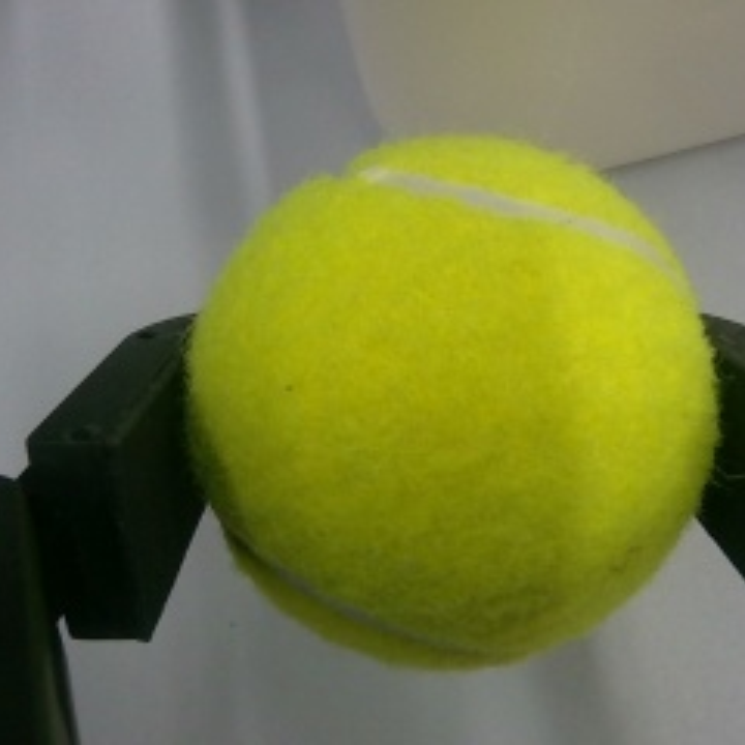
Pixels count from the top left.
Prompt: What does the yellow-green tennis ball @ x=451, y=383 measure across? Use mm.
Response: That'd be about 61 mm.

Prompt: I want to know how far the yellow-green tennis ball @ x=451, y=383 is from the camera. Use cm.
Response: 6.8 cm or so.

